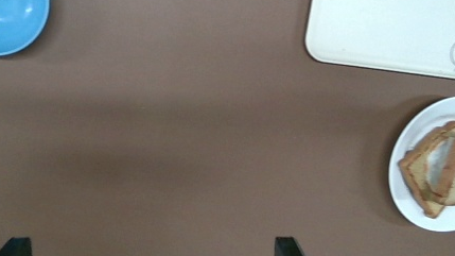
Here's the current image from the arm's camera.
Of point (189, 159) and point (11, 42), point (189, 159) is lower.
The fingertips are 42.8 centimeters off the table.
